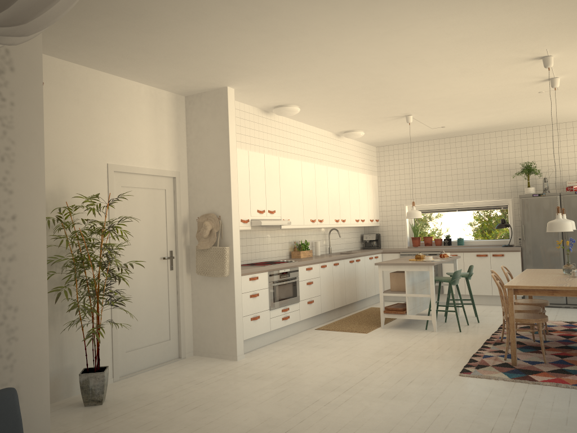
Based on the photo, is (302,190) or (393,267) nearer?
(393,267)

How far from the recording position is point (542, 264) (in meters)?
7.71

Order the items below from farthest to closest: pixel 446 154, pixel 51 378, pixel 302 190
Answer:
pixel 446 154 → pixel 302 190 → pixel 51 378

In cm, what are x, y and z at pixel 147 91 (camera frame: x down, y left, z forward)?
(-126, 146, 517)

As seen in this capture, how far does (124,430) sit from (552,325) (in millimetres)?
5335

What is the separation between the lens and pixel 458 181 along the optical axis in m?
8.89

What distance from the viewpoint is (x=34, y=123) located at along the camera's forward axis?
2.25m

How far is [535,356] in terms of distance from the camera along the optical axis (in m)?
4.83

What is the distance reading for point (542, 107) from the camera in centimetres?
690

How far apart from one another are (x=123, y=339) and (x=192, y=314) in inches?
36.6

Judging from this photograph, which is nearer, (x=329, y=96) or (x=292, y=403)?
(x=292, y=403)

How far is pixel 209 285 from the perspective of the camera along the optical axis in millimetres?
5431

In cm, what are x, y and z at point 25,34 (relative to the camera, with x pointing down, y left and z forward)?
(-31, 46, 87)

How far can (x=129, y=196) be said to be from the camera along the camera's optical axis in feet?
16.2

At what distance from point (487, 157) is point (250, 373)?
5.99 meters

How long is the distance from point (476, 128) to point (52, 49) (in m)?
6.53

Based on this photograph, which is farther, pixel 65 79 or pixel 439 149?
pixel 439 149

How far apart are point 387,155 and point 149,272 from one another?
19.1 feet

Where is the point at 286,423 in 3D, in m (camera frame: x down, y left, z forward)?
(1.46, 0.01, 3.46)

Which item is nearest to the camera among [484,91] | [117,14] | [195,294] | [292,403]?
[117,14]

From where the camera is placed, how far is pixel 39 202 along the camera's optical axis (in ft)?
7.38

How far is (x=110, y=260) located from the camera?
13.4 ft

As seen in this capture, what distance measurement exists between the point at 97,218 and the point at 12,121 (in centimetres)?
251
